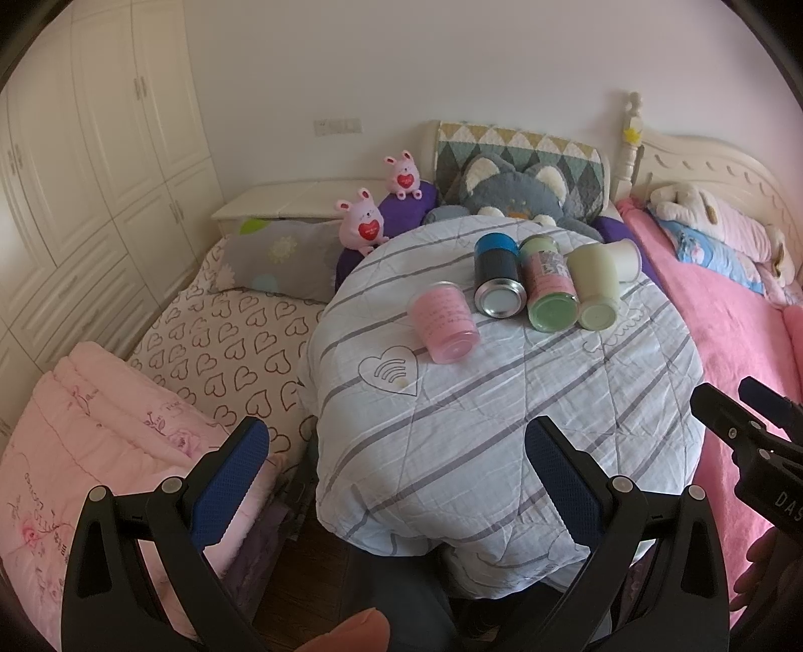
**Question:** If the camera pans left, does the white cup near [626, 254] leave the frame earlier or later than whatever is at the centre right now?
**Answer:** Earlier

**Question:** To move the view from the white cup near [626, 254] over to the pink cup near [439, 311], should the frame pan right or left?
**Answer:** Left

